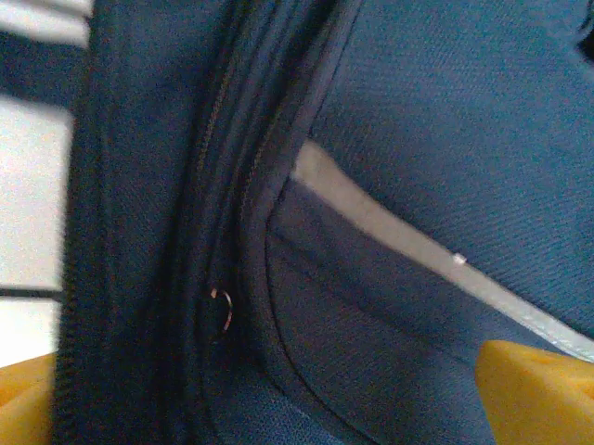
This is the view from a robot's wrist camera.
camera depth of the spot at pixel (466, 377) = 12 cm
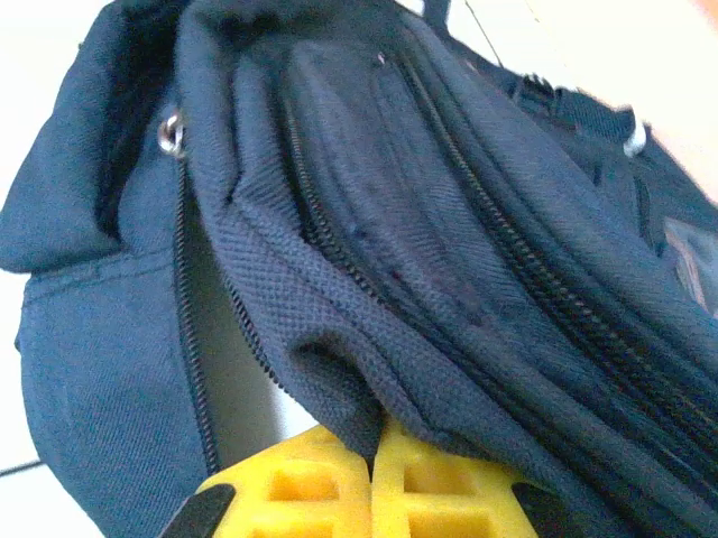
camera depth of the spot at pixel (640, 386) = 10 cm
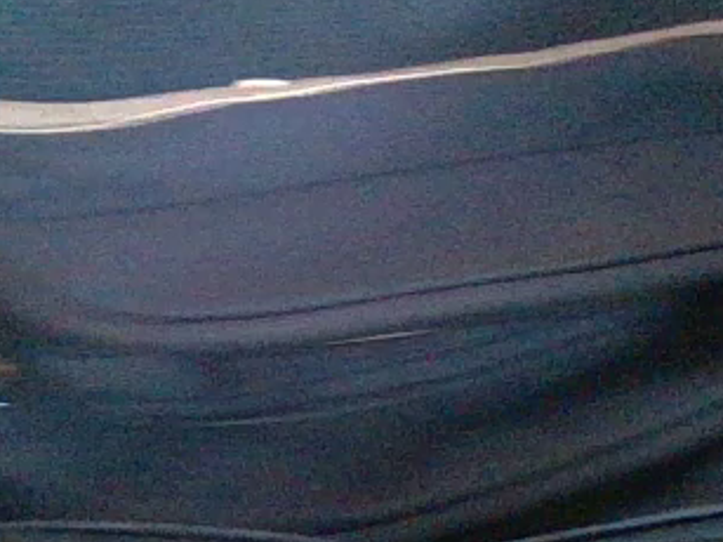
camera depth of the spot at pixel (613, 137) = 21 cm
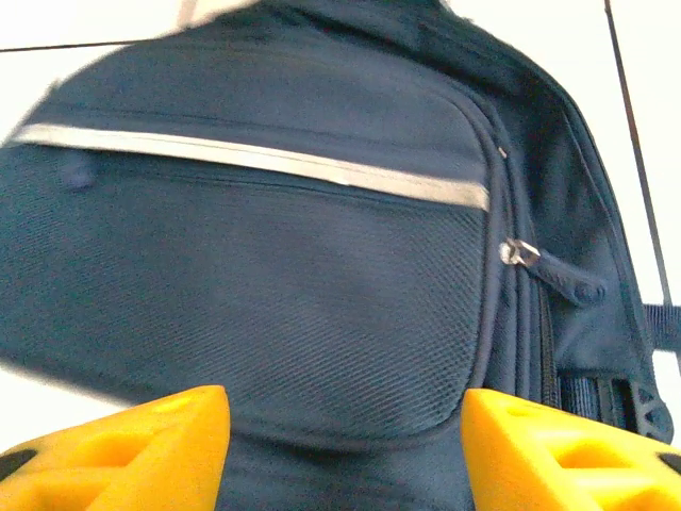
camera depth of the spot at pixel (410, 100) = 19 cm
